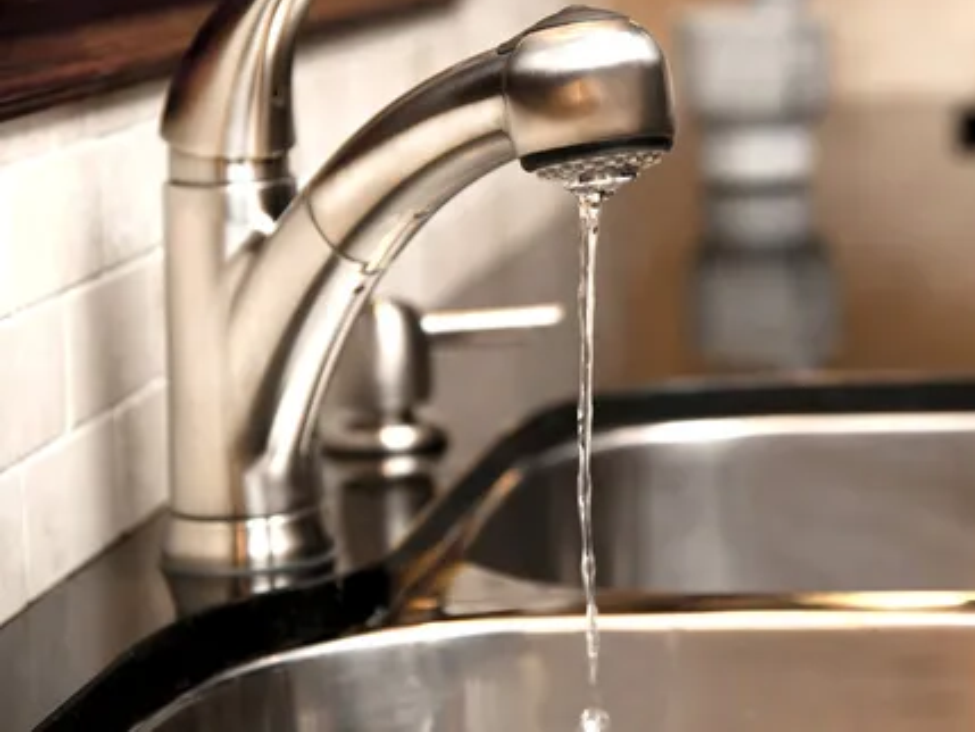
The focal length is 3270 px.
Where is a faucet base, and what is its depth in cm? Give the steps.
Location: (248, 544)
Endpoints: (164, 546), (332, 544)
Apparent size = √((332 − 164)² + (546 − 544)²) = 168 px
Actual size ≈ 6.0 cm
Depth = focal length × actual size ÷ apparent size = 3270 × 6.0 ÷ 168 = 116.8 cm
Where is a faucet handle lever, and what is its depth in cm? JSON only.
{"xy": [267, 30], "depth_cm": 112.4}
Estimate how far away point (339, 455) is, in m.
1.35
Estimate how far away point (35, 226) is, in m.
1.16
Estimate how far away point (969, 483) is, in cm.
149.1
